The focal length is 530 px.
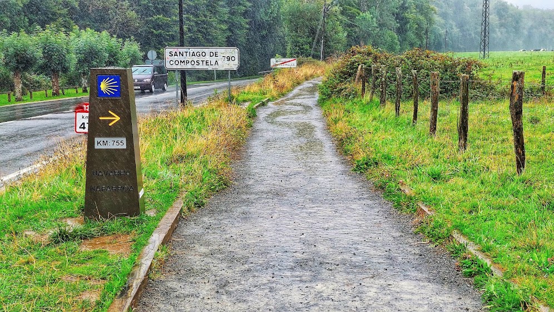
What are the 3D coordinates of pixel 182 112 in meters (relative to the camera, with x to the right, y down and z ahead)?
(-2.49, -1.15, 14.00)

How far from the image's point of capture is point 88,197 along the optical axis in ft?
19.1

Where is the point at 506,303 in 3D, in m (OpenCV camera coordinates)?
(1.72, 1.11, 4.00)

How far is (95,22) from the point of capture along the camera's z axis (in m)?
56.5

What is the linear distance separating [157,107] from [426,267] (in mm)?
17707

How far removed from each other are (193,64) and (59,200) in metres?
10.4

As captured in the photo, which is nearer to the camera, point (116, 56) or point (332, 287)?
point (332, 287)

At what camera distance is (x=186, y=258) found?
5242 mm

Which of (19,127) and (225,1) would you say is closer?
(19,127)

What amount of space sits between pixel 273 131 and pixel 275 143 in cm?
195

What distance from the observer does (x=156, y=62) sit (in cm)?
4303

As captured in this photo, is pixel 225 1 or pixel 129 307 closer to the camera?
pixel 129 307

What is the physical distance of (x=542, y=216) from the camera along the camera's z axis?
5.97m

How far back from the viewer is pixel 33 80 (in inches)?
1532

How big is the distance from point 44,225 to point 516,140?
20.9 feet

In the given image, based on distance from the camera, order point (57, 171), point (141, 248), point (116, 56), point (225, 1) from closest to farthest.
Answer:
1. point (141, 248)
2. point (57, 171)
3. point (116, 56)
4. point (225, 1)

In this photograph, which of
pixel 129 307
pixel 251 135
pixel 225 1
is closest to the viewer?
pixel 129 307

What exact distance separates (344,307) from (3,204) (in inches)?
173

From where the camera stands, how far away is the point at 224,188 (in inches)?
323

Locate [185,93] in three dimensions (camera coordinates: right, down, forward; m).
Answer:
(-3.36, -2.31, 19.59)

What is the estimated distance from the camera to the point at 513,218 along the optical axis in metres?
5.89

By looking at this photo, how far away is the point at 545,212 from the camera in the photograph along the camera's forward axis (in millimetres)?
6102

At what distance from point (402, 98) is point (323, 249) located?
14.4 metres
